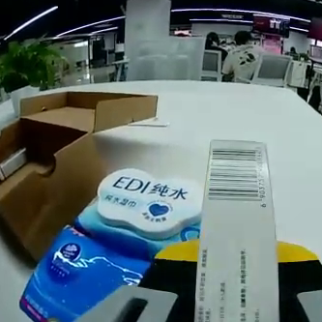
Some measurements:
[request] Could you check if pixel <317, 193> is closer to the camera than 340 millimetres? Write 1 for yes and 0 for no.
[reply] 1
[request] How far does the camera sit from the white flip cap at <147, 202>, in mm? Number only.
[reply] 171
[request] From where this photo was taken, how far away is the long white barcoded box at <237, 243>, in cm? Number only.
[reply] 6.5
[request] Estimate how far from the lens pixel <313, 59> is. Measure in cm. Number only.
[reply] 223.4
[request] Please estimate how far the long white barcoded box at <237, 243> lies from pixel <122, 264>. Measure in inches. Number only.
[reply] 3.8
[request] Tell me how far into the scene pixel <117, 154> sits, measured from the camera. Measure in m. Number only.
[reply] 0.391
